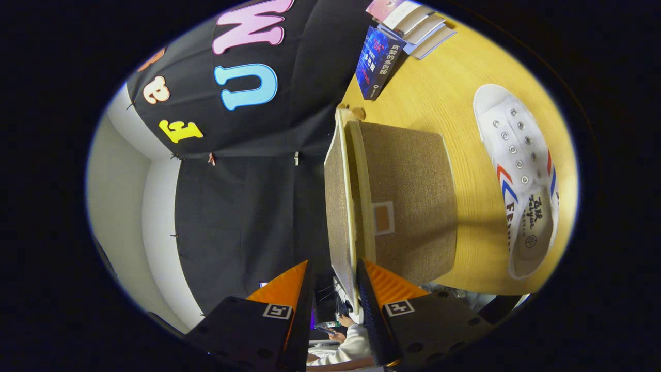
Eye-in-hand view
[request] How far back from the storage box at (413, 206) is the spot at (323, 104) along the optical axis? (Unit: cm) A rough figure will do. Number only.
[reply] 64
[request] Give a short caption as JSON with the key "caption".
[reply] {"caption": "A gripper beside a fabric storage box on a wooden desk with a white sneaker and books"}
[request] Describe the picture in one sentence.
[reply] A fisheye view shows a gripper with orange-tipped fingers at a tan fabric box on a wooden desk, with a white sneaker and books nearby and colourful letters on a black cloth behind.
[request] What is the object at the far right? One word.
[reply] Shoe
